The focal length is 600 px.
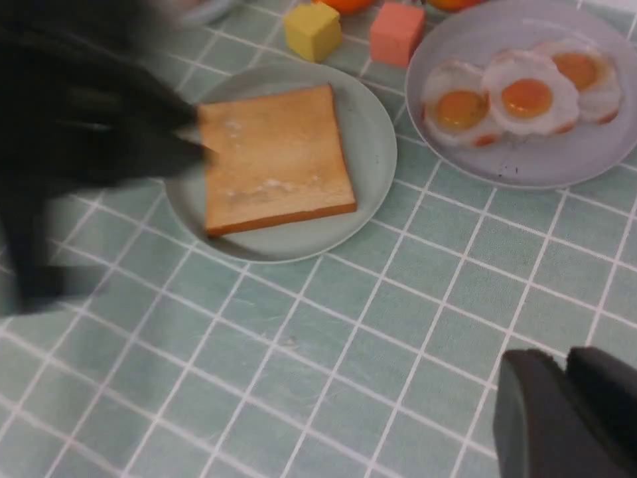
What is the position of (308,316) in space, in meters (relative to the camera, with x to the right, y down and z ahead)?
(-0.007, 0.056, 0.435)

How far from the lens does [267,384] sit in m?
0.42

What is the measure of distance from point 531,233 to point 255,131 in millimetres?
228

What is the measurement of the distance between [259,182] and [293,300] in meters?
0.10

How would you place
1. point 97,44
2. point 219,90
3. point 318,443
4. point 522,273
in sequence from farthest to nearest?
point 219,90 → point 522,273 → point 318,443 → point 97,44

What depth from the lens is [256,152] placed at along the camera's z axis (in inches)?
18.89

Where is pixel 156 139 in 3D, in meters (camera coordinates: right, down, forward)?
(-0.064, -0.039, 0.238)

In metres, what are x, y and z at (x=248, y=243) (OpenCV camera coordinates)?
(-0.054, 0.004, 0.463)

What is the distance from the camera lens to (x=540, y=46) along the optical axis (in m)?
0.51

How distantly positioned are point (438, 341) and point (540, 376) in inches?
12.89

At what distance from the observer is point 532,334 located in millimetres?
413

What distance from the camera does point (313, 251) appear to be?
17.78 inches

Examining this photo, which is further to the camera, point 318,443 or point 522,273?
point 522,273

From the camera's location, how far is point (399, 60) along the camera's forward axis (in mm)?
521

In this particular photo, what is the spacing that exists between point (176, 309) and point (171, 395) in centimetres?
6.3

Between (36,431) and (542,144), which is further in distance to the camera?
(542,144)

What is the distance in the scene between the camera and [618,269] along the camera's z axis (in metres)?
0.43

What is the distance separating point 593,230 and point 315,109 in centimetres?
23.1

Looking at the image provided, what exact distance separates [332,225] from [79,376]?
21.5cm

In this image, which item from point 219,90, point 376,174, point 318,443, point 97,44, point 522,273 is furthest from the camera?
point 219,90

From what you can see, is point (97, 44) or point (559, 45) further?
point (559, 45)

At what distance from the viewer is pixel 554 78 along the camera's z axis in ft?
1.59

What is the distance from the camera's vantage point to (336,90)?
511mm
